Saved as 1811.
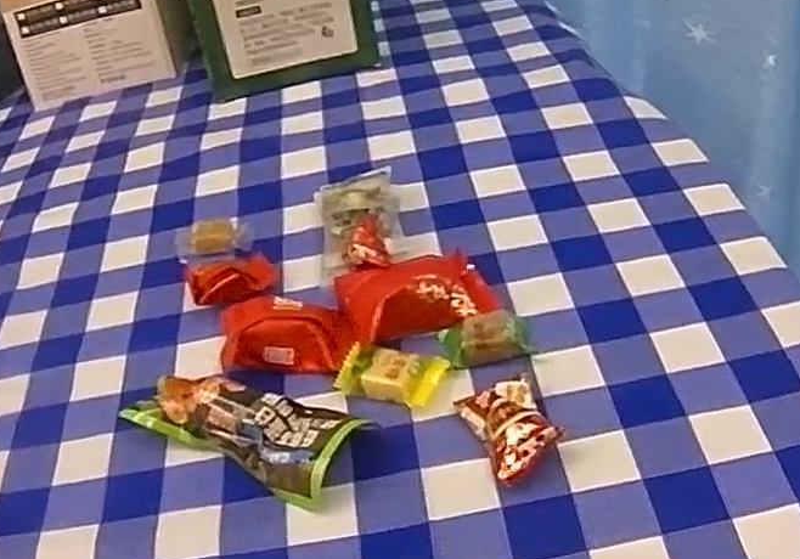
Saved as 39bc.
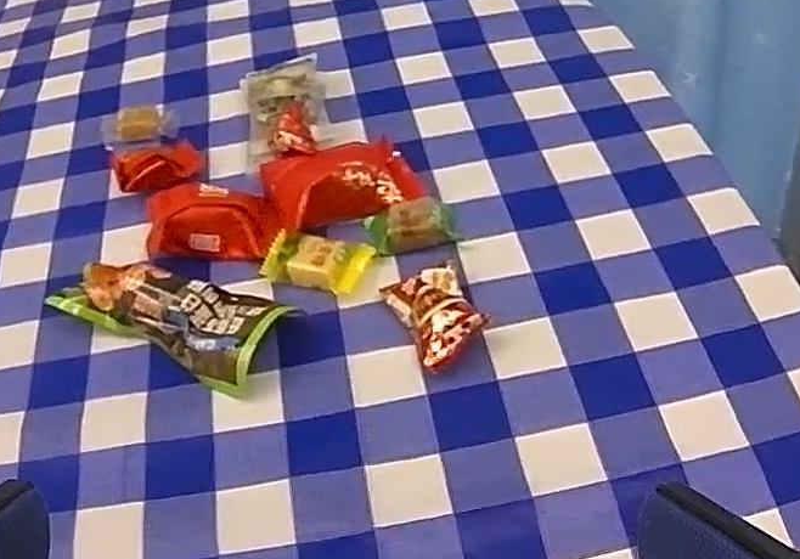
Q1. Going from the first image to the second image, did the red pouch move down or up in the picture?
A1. up

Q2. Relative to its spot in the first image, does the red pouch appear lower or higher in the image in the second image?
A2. higher

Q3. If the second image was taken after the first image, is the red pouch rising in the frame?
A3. yes

